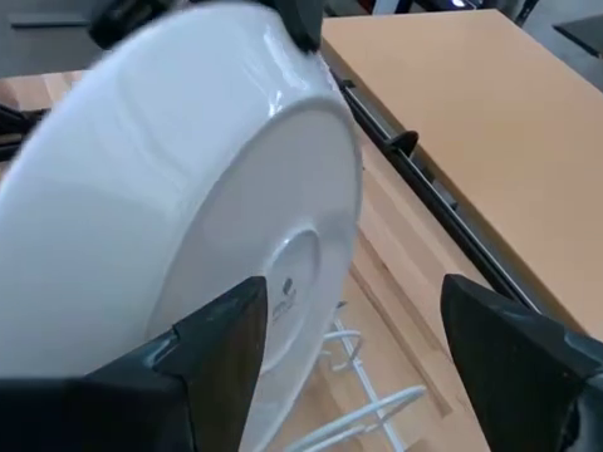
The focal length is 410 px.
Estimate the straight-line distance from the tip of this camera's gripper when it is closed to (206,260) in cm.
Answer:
4.7

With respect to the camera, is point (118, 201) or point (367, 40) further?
point (367, 40)

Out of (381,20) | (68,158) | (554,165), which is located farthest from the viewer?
(381,20)

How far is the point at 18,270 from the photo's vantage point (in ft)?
0.298

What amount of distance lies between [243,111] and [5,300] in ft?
0.248

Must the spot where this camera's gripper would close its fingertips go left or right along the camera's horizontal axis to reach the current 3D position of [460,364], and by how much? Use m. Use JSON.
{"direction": "right", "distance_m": 0.024}

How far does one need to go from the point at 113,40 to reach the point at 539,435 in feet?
0.796

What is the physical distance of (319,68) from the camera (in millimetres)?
165

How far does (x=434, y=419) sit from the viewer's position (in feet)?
1.555

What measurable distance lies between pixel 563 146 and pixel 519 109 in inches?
5.27

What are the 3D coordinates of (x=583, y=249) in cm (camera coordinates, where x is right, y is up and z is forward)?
(50.5, -4.2, 69.6)

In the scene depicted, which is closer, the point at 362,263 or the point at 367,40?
the point at 362,263

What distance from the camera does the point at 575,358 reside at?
60 mm

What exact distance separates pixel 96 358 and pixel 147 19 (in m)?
0.191

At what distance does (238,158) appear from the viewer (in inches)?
4.65

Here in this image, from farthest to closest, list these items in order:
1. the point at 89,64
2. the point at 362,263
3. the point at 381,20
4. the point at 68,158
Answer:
the point at 89,64
the point at 381,20
the point at 362,263
the point at 68,158

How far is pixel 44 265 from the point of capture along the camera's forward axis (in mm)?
93

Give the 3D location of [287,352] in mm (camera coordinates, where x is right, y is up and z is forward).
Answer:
(-7, -64, 207)

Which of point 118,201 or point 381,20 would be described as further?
point 381,20

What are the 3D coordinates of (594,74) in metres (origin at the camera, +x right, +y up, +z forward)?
(2.134, 1.102, 2.815)

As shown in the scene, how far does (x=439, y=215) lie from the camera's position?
66.4 cm

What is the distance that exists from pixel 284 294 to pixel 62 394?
5.87 inches

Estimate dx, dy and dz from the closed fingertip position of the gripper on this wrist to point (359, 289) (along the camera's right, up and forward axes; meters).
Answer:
(0.066, -0.070, 0.454)

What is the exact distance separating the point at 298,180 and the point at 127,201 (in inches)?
2.94

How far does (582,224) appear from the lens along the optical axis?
2.409 ft

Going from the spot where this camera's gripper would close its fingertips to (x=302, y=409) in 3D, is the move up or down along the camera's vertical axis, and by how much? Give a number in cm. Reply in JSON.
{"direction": "down", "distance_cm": 18.9}

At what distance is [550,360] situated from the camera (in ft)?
0.210
